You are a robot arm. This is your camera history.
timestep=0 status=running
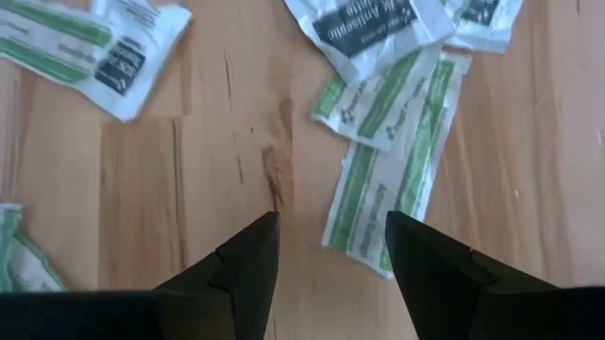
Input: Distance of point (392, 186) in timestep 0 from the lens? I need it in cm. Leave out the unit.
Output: 11.4
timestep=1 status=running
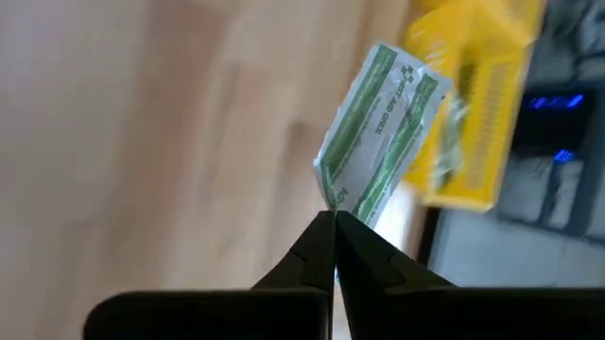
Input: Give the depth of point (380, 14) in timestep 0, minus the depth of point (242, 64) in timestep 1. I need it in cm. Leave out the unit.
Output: -6.0
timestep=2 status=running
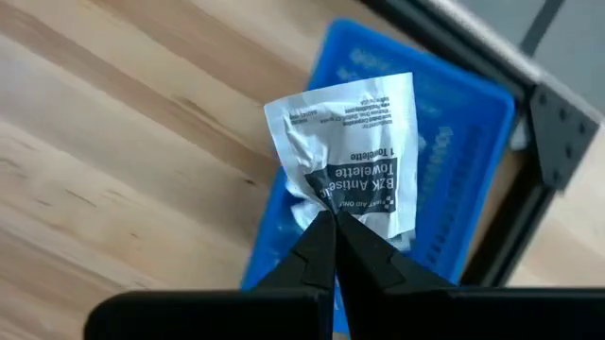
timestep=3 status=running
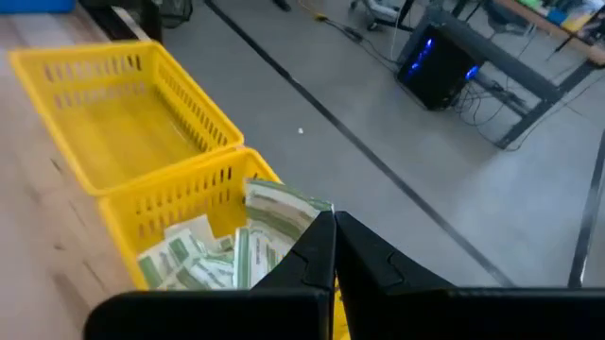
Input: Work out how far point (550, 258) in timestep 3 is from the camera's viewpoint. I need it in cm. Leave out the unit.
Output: 179.0
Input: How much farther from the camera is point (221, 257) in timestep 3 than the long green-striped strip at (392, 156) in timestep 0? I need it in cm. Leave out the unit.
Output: 9.1
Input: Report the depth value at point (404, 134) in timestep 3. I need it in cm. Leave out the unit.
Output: 210.7
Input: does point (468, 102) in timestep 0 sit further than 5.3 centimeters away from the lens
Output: Yes.
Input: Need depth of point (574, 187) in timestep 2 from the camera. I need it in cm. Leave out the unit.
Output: 23.1
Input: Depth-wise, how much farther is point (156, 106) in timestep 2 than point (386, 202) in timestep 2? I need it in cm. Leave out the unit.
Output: 9.1
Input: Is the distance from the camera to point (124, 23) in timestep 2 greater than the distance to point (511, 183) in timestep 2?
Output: No.
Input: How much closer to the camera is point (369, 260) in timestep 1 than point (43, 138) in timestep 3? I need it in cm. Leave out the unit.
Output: 18.3
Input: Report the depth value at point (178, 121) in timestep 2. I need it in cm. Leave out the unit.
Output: 19.6
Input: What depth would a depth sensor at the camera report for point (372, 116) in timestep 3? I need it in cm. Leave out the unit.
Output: 210.7
